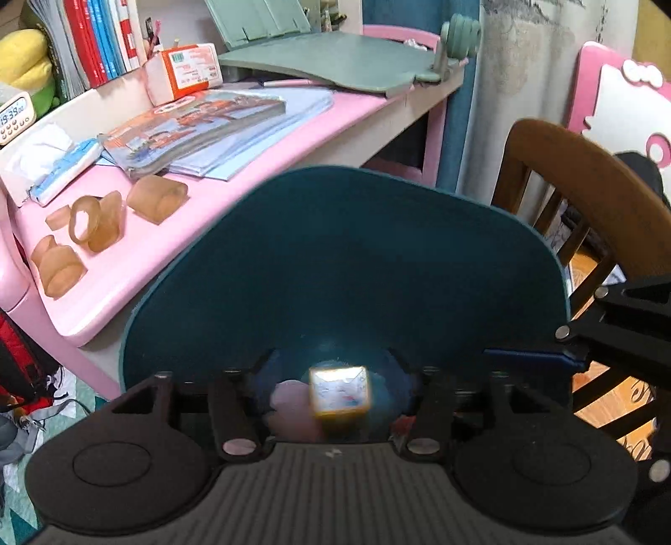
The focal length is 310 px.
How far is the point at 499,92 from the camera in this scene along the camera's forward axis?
0.751 m

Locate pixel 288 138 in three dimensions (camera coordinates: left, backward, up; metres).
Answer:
(0.042, -0.277, 0.132)

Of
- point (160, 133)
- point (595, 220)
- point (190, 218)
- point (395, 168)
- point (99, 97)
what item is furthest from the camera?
point (395, 168)

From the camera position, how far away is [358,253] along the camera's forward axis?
0.924 feet

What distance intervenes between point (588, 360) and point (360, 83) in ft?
1.339

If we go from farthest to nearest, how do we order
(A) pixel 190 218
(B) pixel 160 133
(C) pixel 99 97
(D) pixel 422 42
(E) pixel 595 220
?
1. (D) pixel 422 42
2. (C) pixel 99 97
3. (B) pixel 160 133
4. (E) pixel 595 220
5. (A) pixel 190 218

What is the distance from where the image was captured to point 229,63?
17.81 inches

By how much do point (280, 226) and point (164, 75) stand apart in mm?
367

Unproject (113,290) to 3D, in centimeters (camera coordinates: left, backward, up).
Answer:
(13.7, -16.2, -0.7)

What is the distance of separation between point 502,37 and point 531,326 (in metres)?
0.934

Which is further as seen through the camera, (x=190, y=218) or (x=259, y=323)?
(x=259, y=323)

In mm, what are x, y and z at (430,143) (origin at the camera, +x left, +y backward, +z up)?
(-352, -1037, 492)

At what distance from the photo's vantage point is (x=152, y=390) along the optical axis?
3.21 inches

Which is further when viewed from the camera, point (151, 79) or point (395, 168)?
point (395, 168)

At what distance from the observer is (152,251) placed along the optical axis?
7.17 inches

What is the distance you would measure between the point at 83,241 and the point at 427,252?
26.8cm

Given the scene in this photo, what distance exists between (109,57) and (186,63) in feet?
0.439

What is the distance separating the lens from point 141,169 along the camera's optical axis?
0.733ft

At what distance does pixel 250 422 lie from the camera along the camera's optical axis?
0.070 metres

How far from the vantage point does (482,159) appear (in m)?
0.966

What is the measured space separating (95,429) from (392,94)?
18.05 inches

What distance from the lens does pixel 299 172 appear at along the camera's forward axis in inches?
9.09
